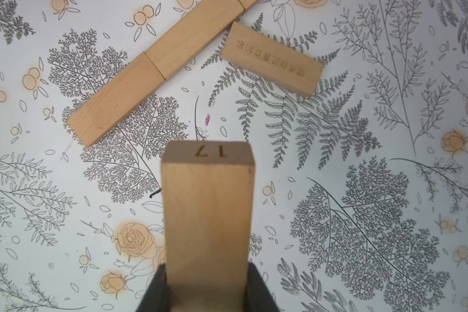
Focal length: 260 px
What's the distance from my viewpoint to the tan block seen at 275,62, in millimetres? 194
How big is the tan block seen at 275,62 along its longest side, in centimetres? 7.5
